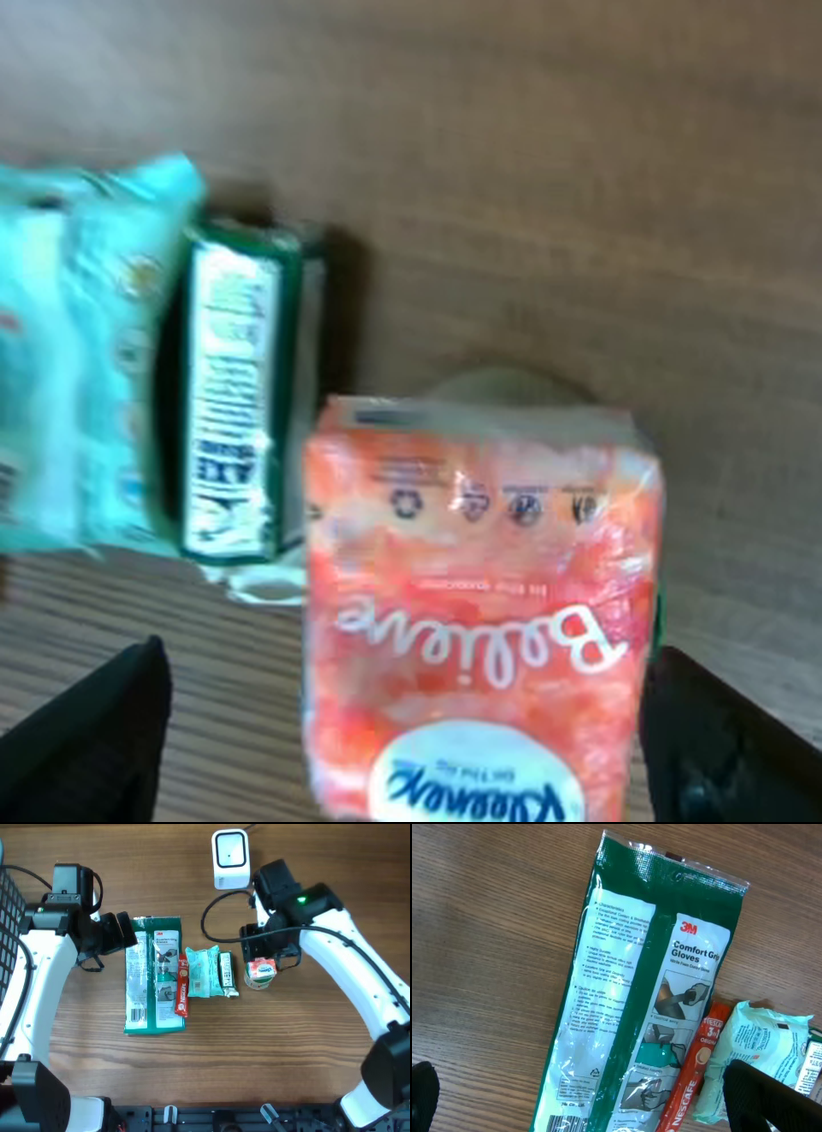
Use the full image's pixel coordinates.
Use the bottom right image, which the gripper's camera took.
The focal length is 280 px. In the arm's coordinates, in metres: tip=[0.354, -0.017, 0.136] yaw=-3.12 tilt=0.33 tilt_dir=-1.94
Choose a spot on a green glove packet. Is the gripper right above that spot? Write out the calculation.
Green glove packet: pixel (651, 995)
Going straight down, the gripper lands at: (560, 991)
Gap right in the picture ≈ 0.076 m
Gap up in the picture ≈ -0.001 m
Picture right, in the arm's axes = (cos(yaw), sin(yaw)) = (cos(-3.12), sin(-3.12)) = (-1.000, -0.022)
Picture up, in the arm's axes = (-sin(yaw), cos(yaw)) = (0.022, -1.000)
Move = gap right × picture right + gap up × picture up = 0.076 × (-1.000, -0.022) + (-0.001) × (0.022, -1.000) = (-0.076, -0.001) m
Goal = tip + move = (0.354, -0.017) + (-0.076, -0.001) = (0.278, -0.018) m
Distance to move = √((-0.076)² + (-0.001)²) = 0.076 m
Lined up (within 0.02 m)? 0.076 ≥ 0.02, so no
